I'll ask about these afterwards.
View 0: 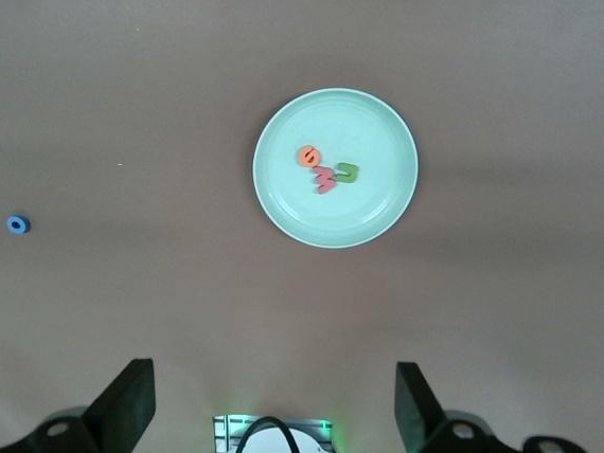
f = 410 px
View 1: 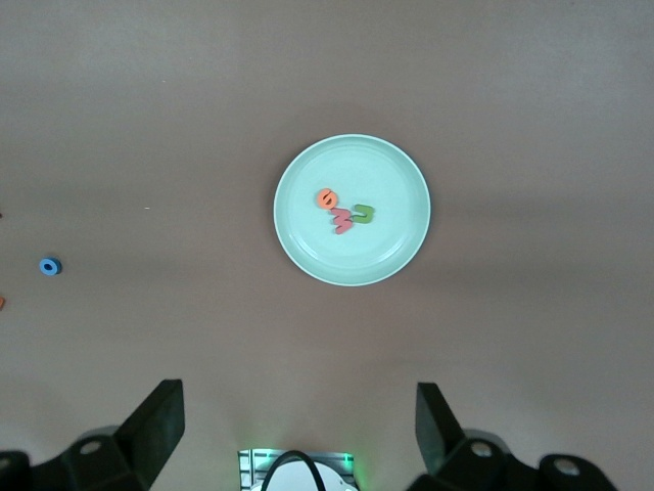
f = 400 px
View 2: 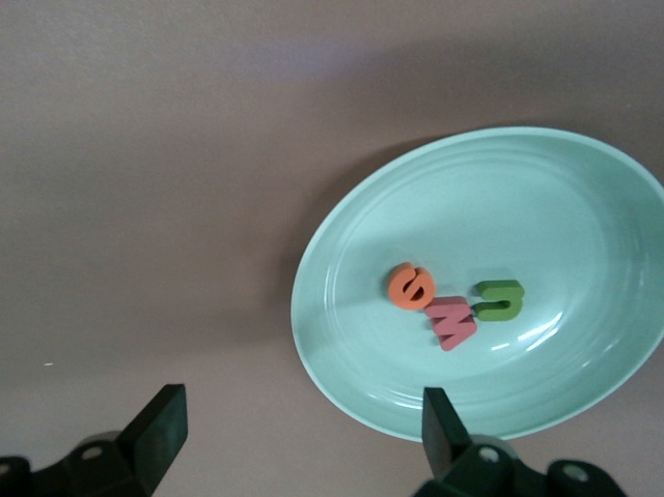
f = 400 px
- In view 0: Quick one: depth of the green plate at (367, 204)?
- approximately 52.7 centimeters
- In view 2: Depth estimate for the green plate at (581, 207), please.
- approximately 19.8 centimeters
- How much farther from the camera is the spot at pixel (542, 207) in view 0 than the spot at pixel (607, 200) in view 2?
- 33.6 centimeters
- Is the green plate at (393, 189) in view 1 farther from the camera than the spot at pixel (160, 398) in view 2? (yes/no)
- yes
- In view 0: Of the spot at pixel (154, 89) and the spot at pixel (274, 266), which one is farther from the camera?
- the spot at pixel (274, 266)
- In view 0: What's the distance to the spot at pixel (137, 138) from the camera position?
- approximately 50.9 centimeters
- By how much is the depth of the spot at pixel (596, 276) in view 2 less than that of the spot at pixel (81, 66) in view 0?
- 26.1 centimeters
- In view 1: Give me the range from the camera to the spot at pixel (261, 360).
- approximately 60.7 centimeters
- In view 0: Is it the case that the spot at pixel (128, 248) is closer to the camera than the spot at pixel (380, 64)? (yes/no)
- no
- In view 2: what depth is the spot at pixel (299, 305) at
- approximately 20.8 centimeters
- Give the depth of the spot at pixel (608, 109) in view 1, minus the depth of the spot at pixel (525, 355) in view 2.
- 23.1 centimeters
